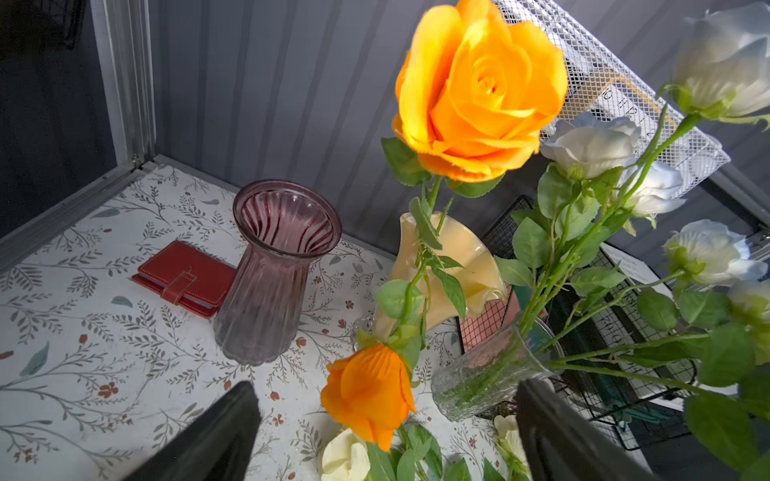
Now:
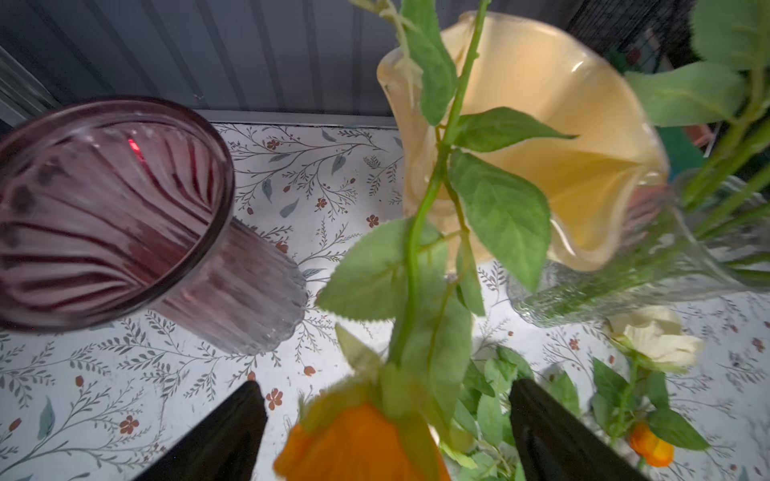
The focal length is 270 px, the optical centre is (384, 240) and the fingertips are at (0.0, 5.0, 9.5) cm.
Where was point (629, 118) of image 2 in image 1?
[493, 272]
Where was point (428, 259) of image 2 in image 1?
[414, 300]
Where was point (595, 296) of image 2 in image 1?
[485, 383]
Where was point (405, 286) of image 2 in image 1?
[403, 306]
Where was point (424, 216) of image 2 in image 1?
[415, 283]
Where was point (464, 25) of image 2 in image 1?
[436, 215]
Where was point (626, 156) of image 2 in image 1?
[491, 286]
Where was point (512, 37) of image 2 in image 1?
[454, 228]
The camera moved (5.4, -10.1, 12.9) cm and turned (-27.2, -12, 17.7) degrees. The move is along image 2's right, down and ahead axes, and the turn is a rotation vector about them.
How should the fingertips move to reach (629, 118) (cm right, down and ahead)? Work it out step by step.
Same point in image 1: (493, 272)
Lens distortion: small
Corrected for the turn = (493, 272) rotated by (27.2, 12, -17.7) degrees = (565, 82)
Shift in x = 565 - 629 = -64 px
Pixels from centre = 565 - 384 = 181 px
Depth = (focal length × move right - pixels from centre × move ahead) / shift = (270 × 5.4 - 181 × 12.9) / (-64) = (1458 - 2334.9) / (-64) = -876.9 / (-64) = 13.7 cm
Right of the camera ≈ 12.5 cm
Down from the camera ≈ -5.8 cm
From the fingertips = (right, down, depth) - fingertips = (12.5, -5.8, 13.7) - (0.0, 5.0, 9.5) = (12.5, -10.8, 4.2) cm
If I closed now, would that point be between the fingertips? no
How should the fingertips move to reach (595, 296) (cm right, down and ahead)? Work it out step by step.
Same point in image 1: (485, 383)
Lens distortion: small, but non-square pixels can throw off triangulation
Depth ≈ 23.4 cm
Right of the camera ≈ 18.3 cm
Down from the camera ≈ 4.6 cm
From the fingertips = (right, down, depth) - fingertips = (18.3, 4.6, 23.4) - (0.0, 5.0, 9.5) = (18.3, -0.4, 13.9) cm
If I closed now, would that point be between the fingertips? no
